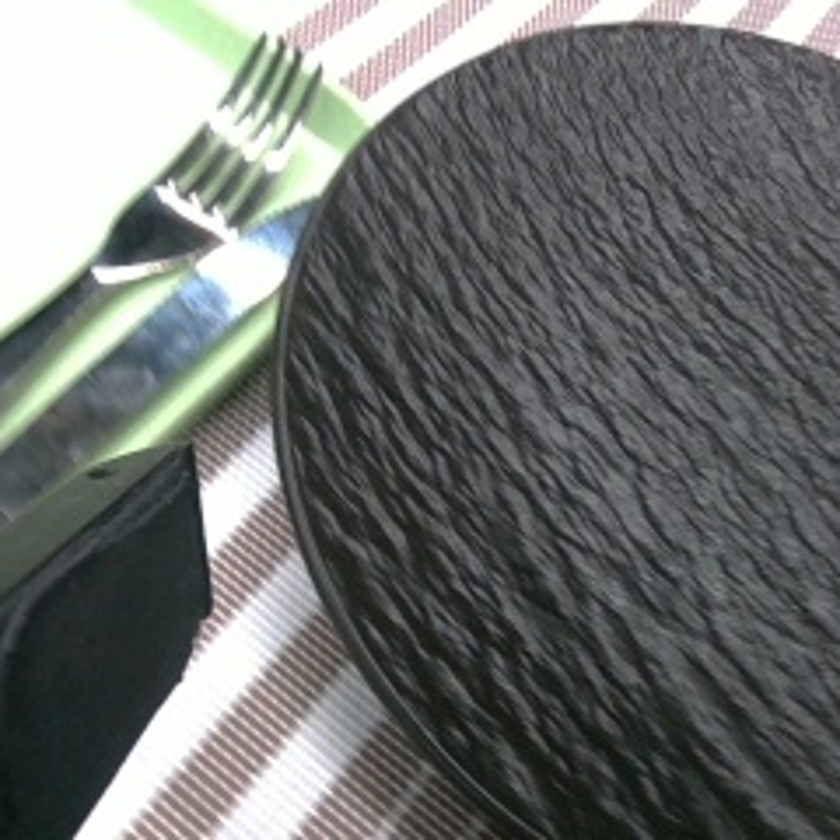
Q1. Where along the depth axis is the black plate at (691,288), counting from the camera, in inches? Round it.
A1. About 7 in from the camera.

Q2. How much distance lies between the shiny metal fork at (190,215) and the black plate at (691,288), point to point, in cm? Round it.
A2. roughly 12 cm

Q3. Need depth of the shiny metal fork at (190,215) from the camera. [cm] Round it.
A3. 17 cm from the camera.

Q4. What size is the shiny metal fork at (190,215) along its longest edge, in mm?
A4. Roughly 66 mm.

